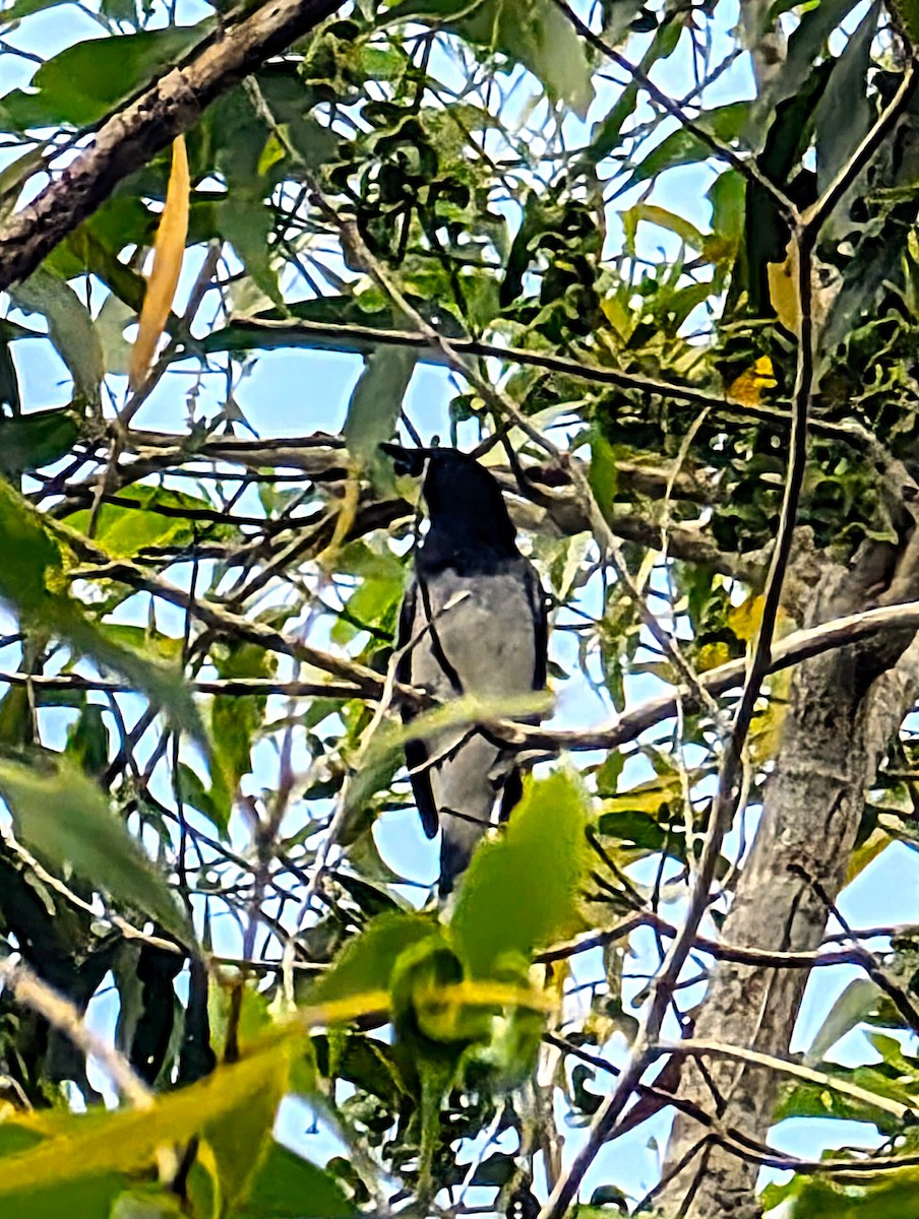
**Determine the length of the yellow leaf at (x=164, y=267). Tell me briefly.**
103 mm.

**What's the camera's distance to the yellow leaf at (x=164, y=267)? Tell me briefly.**
That's 1025 mm.

**camera to the green leaf at (x=524, y=877) distance pls
Tell me briefly.**
Around 826 mm.

